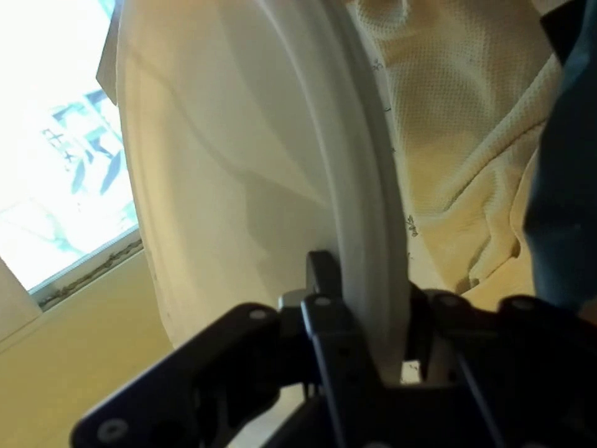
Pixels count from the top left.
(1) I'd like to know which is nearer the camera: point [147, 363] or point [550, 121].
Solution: point [550, 121]
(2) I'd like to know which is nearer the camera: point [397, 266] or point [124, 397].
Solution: point [124, 397]
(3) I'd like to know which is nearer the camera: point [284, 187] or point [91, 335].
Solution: point [284, 187]
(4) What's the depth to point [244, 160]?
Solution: approximately 0.223 m
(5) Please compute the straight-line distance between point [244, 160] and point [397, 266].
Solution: approximately 0.119 m
